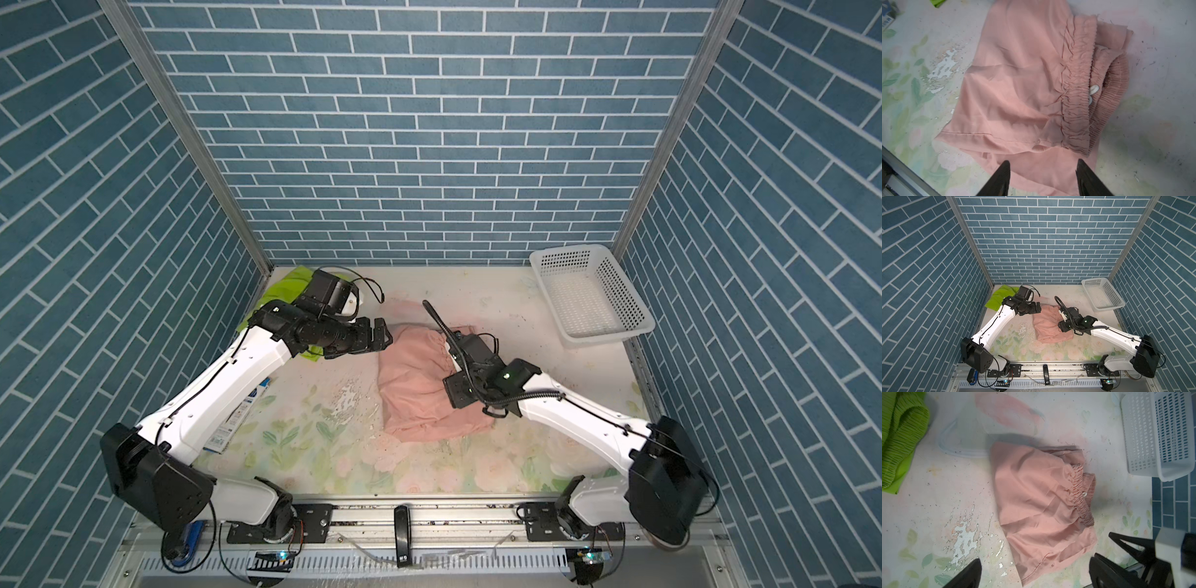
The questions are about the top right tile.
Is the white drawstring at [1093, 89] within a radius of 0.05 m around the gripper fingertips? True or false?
False.
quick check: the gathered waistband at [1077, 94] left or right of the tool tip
Right.
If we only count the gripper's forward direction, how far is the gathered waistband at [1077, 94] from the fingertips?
~3.5 in.
